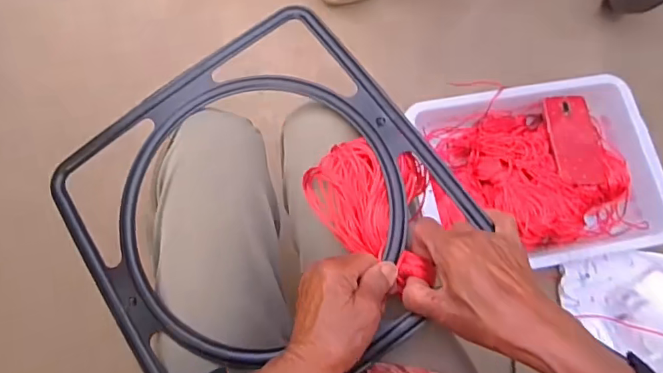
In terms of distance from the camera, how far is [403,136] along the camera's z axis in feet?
1.563

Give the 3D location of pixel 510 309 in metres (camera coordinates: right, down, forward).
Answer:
(0.124, 0.085, 0.370)

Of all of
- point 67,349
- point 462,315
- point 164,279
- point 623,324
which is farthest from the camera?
point 67,349

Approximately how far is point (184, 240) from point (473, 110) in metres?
0.607

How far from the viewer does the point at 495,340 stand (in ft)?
1.212

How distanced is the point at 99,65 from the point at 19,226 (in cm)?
37.0

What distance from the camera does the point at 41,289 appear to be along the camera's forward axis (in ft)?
3.345

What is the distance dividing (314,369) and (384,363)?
0.410ft

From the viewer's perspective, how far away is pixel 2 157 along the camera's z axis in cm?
93.4

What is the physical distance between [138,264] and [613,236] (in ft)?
2.722

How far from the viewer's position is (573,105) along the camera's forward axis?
3.082ft

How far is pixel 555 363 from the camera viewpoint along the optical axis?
1.168 ft

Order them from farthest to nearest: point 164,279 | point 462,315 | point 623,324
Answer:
1. point 623,324
2. point 164,279
3. point 462,315

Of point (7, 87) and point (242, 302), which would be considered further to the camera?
point (7, 87)

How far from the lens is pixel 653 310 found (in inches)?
35.73

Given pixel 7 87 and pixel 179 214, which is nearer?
pixel 179 214

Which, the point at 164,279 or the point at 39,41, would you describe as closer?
the point at 164,279

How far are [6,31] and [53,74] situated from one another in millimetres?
121

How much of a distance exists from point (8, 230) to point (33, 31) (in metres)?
0.400

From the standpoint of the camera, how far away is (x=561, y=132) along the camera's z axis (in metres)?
0.929

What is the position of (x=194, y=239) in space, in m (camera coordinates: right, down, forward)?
(-0.129, 0.049, 0.463)

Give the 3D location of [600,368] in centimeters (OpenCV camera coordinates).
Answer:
(17.5, 11.9, 35.6)

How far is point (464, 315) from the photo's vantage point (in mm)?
384
